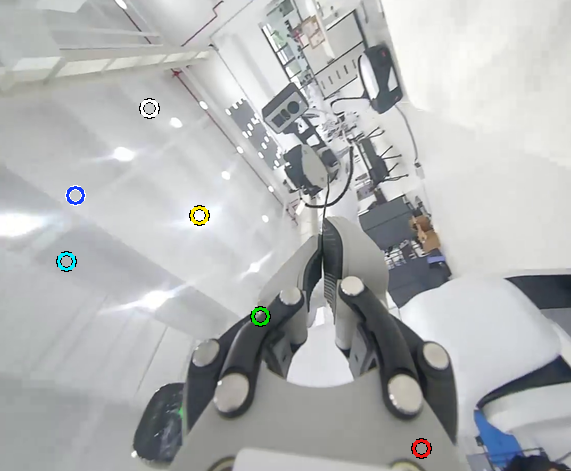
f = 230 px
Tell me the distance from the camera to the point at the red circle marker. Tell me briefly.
Depth: 0.05m.
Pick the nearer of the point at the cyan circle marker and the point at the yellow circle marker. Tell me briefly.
Should be the point at the cyan circle marker.
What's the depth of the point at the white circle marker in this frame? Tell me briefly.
About 6.06m.
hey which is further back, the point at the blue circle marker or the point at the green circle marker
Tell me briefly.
The point at the blue circle marker, by depth.
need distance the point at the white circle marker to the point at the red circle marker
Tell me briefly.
Around 7.49m.
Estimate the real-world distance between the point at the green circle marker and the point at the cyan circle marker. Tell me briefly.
Best guess: 5.04m.
